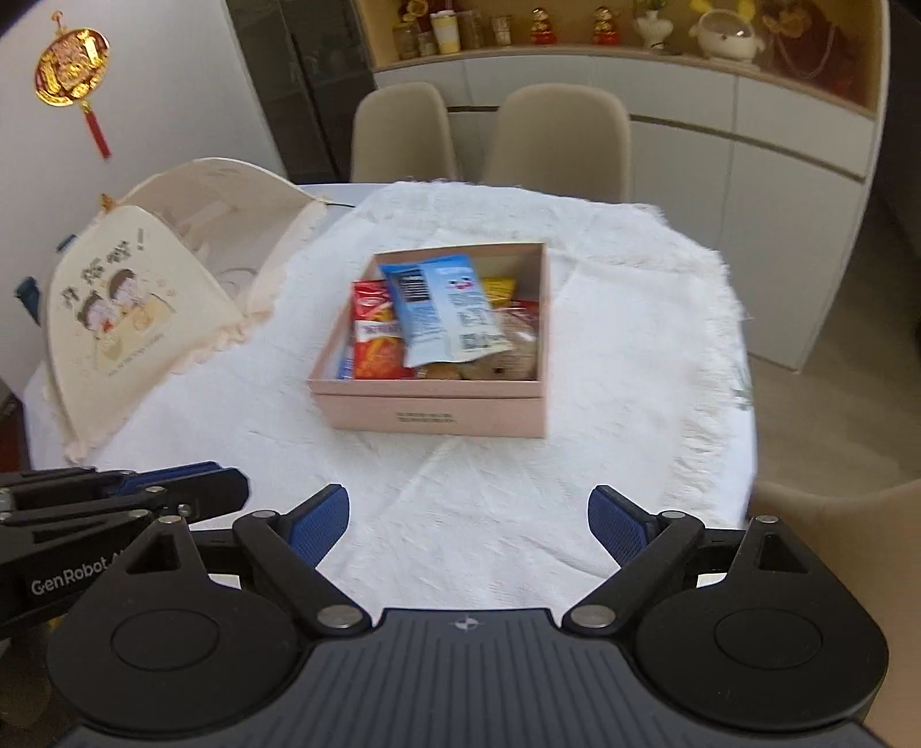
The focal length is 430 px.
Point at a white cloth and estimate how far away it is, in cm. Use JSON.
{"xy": [461, 523], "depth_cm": 32.0}
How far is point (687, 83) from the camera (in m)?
0.825
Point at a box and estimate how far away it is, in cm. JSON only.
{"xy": [417, 406], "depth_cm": 35.1}
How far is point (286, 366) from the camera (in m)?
0.478
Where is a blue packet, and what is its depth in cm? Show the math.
Position in the image: (446, 315)
Edge pixels: (399, 320), (486, 298)
Span in pixels = sqrt((486 - 399)**2 + (320 - 298)**2) = 90 px
Actual span ~ 8.4 cm
Distance from the camera = focal length * actual span / span in pixels = 430 * 8.4 / 90 = 40.1 cm
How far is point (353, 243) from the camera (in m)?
0.641
